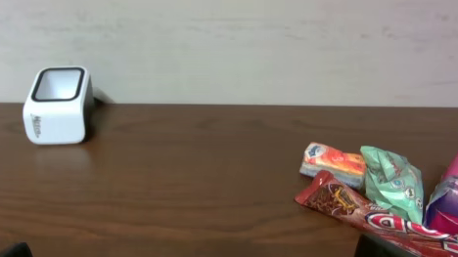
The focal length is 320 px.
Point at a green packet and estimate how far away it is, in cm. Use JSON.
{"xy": [393, 186], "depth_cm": 33.7}
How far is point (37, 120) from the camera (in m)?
0.462
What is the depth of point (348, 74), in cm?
58.6
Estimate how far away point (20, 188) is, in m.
0.398
